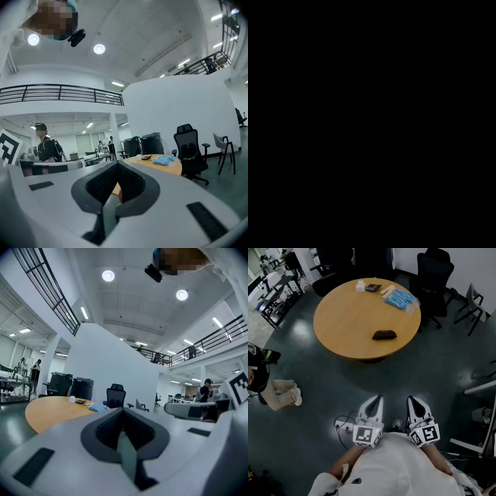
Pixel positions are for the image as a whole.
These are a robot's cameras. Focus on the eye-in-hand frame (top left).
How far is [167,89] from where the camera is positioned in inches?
85.68

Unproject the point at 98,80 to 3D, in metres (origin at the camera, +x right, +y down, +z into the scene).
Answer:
(-1.350, -2.337, 3.461)

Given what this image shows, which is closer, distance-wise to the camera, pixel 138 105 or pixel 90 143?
pixel 138 105

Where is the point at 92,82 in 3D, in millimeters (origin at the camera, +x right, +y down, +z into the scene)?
(-1543, -2072, 3178)

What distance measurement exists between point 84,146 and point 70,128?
7.693 feet

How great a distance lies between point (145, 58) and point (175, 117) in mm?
5061

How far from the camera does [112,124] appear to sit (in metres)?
2.98

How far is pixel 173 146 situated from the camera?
205.0 cm

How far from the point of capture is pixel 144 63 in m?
4.63

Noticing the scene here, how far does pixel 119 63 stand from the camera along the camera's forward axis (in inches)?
163.08

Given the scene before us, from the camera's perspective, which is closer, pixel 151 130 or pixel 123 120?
pixel 151 130

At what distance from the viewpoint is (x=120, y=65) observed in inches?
168.46

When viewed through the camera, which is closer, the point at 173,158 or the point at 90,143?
the point at 173,158

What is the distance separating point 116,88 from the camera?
5.58 metres

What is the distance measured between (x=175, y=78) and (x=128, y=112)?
7.804 feet

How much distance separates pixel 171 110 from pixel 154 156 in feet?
5.72

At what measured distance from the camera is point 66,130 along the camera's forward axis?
4.06m

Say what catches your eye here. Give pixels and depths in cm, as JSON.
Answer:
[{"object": "table", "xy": [162, 167], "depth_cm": 65.9}]
